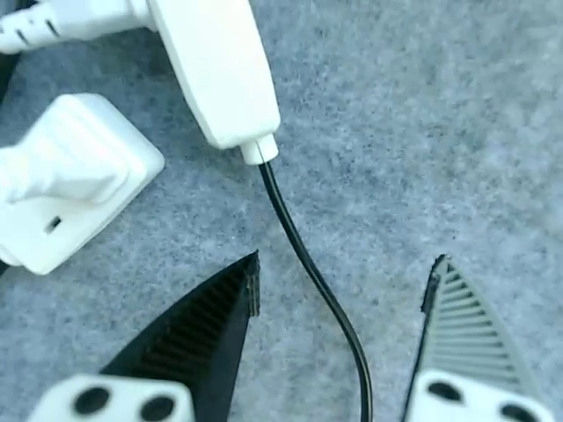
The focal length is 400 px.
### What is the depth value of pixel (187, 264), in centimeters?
13.2cm.

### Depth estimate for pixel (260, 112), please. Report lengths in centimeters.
9.6cm.

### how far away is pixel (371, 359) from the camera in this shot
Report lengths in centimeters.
14.0cm.

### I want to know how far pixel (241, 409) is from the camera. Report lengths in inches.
5.7in.

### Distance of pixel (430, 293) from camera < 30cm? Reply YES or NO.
YES.

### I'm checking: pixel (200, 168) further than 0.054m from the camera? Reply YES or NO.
YES.

